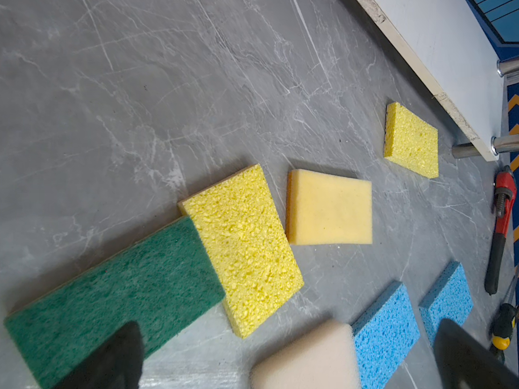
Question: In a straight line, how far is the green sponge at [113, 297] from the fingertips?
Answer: 6.1in.

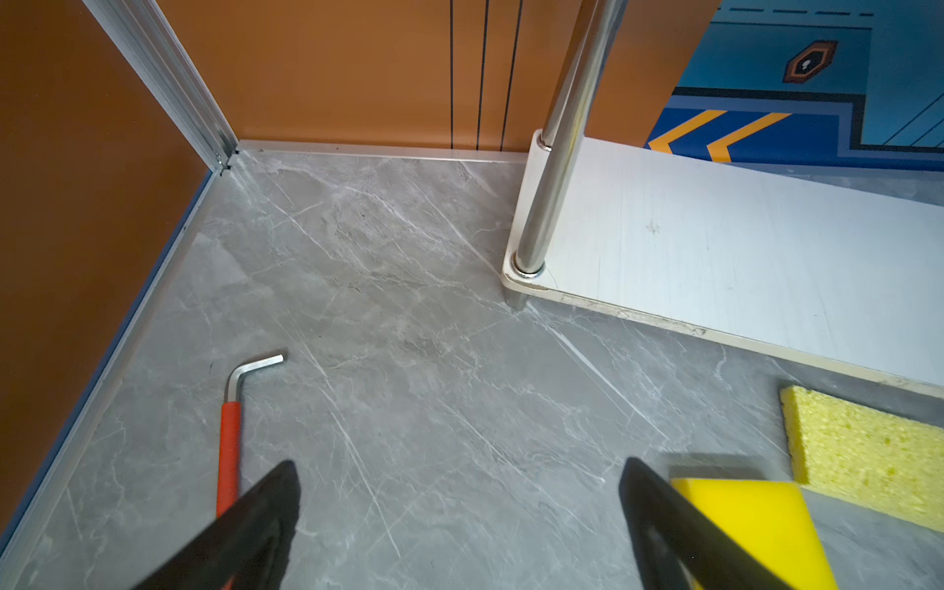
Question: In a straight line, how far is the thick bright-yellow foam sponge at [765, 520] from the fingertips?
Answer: 11.3in.

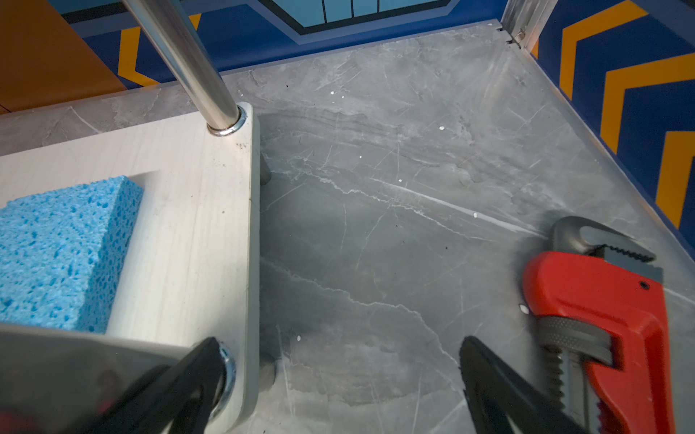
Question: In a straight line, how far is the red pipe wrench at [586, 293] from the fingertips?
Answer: 6.0in.

